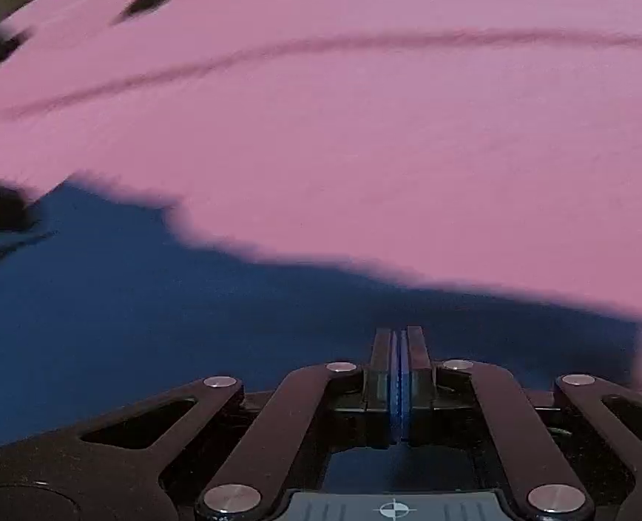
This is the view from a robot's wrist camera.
> In this image, is the point at x=581, y=256 over 10 centimeters away from the camera?
Yes.
> Checking: how far is the point at x=461, y=221 from my camera right now (cm)? Just the number.
27.7
> How far away does the point at x=313, y=109 sit from the point where this was shot (cm)? Just the number.
38.9
> i need the depth for the point at x=367, y=219
[cm] Just the number.
29.3
> How much distance separates the camera from the point at x=636, y=411 (cm)? Just the number.
7.2
